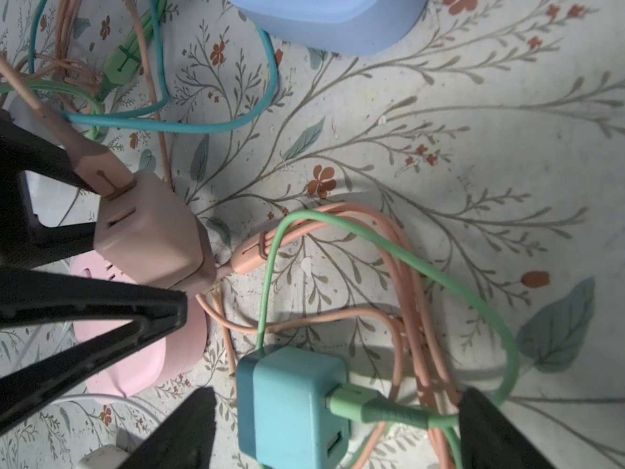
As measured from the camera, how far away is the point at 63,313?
10.1 centimetres

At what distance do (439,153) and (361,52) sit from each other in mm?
54

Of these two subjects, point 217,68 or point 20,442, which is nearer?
point 217,68

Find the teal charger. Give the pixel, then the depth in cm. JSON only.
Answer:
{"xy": [288, 414], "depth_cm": 13.0}

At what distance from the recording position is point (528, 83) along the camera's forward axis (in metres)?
0.104

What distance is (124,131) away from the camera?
0.249 meters

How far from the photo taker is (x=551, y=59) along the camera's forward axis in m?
0.100

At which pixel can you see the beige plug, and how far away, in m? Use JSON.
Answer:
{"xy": [151, 228], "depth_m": 0.132}

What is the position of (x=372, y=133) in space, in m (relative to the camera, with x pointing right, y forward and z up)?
(0.027, 0.137, 0.042)

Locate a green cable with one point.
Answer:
(360, 401)

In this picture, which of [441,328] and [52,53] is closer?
[441,328]

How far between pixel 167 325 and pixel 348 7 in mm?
128

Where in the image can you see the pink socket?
[136, 364]

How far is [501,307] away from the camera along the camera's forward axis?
0.361 ft

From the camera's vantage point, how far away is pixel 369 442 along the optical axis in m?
0.135

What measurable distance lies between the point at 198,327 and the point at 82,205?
0.586 feet

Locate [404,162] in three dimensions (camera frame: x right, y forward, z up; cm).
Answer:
(3.9, 12.9, 2.9)

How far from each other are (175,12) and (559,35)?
0.729 feet

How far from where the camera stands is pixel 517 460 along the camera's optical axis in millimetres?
66

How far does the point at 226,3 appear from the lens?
188 millimetres

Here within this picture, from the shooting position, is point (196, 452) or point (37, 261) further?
point (37, 261)
